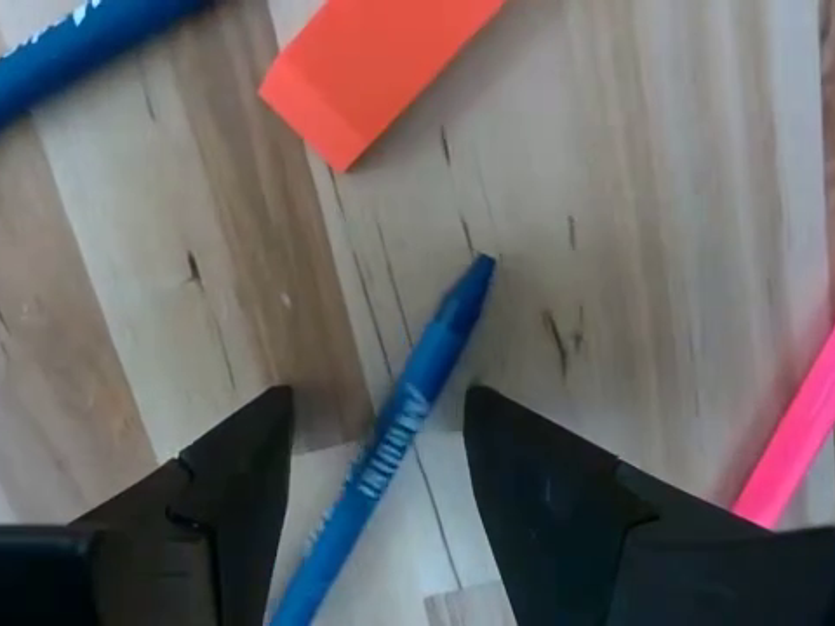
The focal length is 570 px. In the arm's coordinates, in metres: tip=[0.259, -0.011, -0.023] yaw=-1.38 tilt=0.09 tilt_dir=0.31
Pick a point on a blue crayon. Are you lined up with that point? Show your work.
Blue crayon: pixel (406, 426)
Spot straight below the gripper: (388, 416)
Error right in the image ≈ 0.003 m
Error up in the image ≈ 0.000 m
Image right, in the arm's axes = (cos(yaw), sin(yaw)) = (cos(-1.38), sin(-1.38)) = (0.190, -0.982)
Image up, in the arm's axes = (-sin(yaw), cos(yaw)) = (0.982, 0.190)
Move = error right * image right + error up * image up = 0.003 * (0.190, -0.982) + 0.000 * (0.982, 0.190) = (0.001, -0.003) m
Goal = tip + move = (0.259, -0.011) + (0.001, -0.003) = (0.260, -0.014) m
Length of the move = sqrt(0.001^2 + (-0.003)^2) = 0.003 m
Lined up (within 0.02 m)? 0.003 < 0.02, so yes
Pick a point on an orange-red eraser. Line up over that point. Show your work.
Orange-red eraser: pixel (376, 75)
Spot straight below the gripper: (388, 416)
Error right in the image ≈ -0.004 m
Error up in the image ≈ 0.060 m
Image right, in the arm's axes = (cos(yaw), sin(yaw)) = (cos(-1.38), sin(-1.38)) = (0.190, -0.982)
Image up, in the arm's axes = (-sin(yaw), cos(yaw)) = (0.982, 0.190)
Move = error right * image right + error up * image up = -0.004 * (0.190, -0.982) + 0.060 * (0.982, 0.190) = (0.058, 0.015) m
Goal = tip + move = (0.259, -0.011) + (0.058, 0.015) = (0.317, 0.004) m
Length of the move = sqrt(0.058^2 + 0.015^2) = 0.060 m
Lined up before moving (within 0.02 m)? 0.060 >= 0.02, so no
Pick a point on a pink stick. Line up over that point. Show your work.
Pink stick: pixel (814, 386)
Spot straight below the gripper: (388, 416)
Error right in the image ≈ 0.079 m
Error up in the image ≈ 0.007 m
Image right, in the arm's axes = (cos(yaw), sin(yaw)) = (cos(-1.38), sin(-1.38)) = (0.190, -0.982)
Image up, in the arm's axes = (-sin(yaw), cos(yaw)) = (0.982, 0.190)
Move = error right * image right + error up * image up = 0.079 * (0.190, -0.982) + 0.007 * (0.982, 0.190) = (0.022, -0.076) m
Goal = tip + move = (0.259, -0.011) + (0.022, -0.076) = (0.281, -0.087) m
Length of the move = sqrt(0.022^2 + (-0.076)^2) = 0.079 m
Lined up before moving (within 0.02 m)? 0.079 >= 0.02, so no
